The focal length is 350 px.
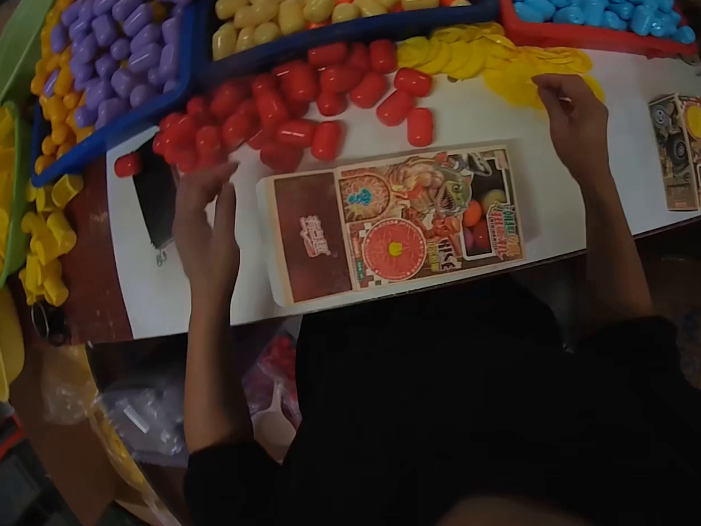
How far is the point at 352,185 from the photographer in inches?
13.27

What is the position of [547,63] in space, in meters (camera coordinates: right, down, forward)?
(0.244, -0.265, 0.342)

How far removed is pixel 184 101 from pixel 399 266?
1.075ft

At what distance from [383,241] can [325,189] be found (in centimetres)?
7.7

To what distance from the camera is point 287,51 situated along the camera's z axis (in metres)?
0.35

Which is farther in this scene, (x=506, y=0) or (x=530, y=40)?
(x=530, y=40)

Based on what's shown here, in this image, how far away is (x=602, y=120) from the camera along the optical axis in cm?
24.6

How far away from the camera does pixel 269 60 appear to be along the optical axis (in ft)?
1.14

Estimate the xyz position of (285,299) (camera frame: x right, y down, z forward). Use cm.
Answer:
(-6.4, 3.5, 33.2)

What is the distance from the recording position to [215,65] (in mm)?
345

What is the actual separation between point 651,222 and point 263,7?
0.60 metres

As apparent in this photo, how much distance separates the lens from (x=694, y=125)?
0.27 meters

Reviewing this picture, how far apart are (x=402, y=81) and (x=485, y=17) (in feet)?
0.44

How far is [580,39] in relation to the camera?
12.10 inches

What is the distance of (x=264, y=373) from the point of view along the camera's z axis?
0.96 m

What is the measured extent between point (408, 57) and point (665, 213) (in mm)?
448

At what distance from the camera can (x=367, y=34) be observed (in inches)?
13.86

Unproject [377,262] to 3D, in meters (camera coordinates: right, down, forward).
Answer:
(0.027, 0.000, 0.343)

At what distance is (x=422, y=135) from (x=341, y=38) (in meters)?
0.15
